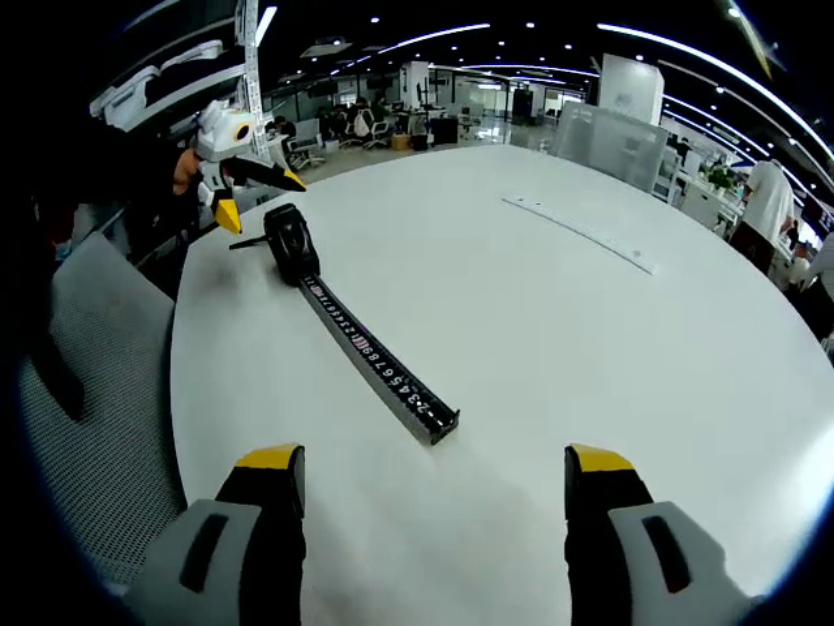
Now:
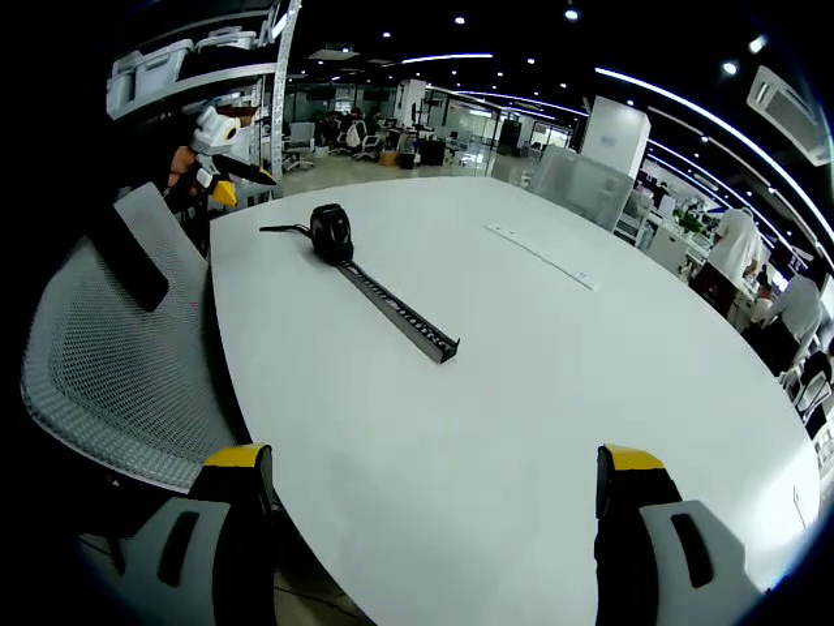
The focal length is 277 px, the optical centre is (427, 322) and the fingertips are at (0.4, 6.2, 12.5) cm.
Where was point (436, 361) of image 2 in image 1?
[424, 442]
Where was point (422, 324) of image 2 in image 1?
[403, 377]
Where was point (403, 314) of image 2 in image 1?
[374, 362]
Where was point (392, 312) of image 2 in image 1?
[360, 358]
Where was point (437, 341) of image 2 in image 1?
[425, 409]
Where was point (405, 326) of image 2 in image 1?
[378, 383]
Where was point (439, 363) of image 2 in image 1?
[430, 445]
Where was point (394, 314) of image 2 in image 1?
[362, 361]
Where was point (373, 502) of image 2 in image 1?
out of view
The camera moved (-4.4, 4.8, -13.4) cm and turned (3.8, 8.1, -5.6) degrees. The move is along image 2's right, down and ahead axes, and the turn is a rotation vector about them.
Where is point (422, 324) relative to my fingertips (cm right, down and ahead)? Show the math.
In image 1: (403, 377)
Lens distortion: small
With the camera's turn undone = (403, 377) rotated by (-3.8, -8.1, 5.6) degrees = (356, 393)
Parallax in y = 393 - 324 = 69 px
Pixels from centre = 393 - 322 = 71 px
Depth = (focal length · move down - pixels from centre · move ahead) / parallax = (277 · 4.8 - 71 · (-13.4)) / 69 = (1329.6 - (-951.4)) / 69 = 2281 / 69 = 33.1 cm
Right of the camera = (x - centre x) · depth / focal length = (422 - 427) · 33.1 / 277 = -0.6 cm
Down from the camera = (y - centre y) · depth / focal length = (324 - 322) · 33.1 / 277 = 0.2 cm
From the fingertips = (right, down, depth) - fingertips = (-0.6, 0.2, 33.1) - (0.4, 6.2, 12.5) = (-1.0, -6.0, 20.6) cm
Between the fingers? no
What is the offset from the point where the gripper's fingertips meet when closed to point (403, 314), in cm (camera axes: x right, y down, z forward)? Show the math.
In image 1: (374, 362)
Lens distortion: small
With the camera's turn undone = (374, 362) rotated by (-3.8, -8.1, 5.6) degrees = (326, 375)
Parallax in x = 326 - 403 = -77 px
Pixels from centre = 326 - 427 = -101 px
Depth = (focal length · move right - pixels from centre · move ahead) / parallax = (277 · (-4.4) - (-101) · (-13.4)) / (-77) = (-1218.8 - 1353.4) / (-77) = -2572.2 / (-77) = 33.4 cm
Right of the camera = (x - centre x) · depth / focal length = (403 - 427) · 33.4 / 277 = -2.9 cm
Down from the camera = (y - centre y) · depth / focal length = (314 - 322) · 33.4 / 277 = -1.0 cm
From the fingertips = (right, down, depth) - fingertips = (-2.9, -1.0, 33.4) - (0.4, 6.2, 12.5) = (-3.3, -7.2, 20.9) cm
Between the fingers? no
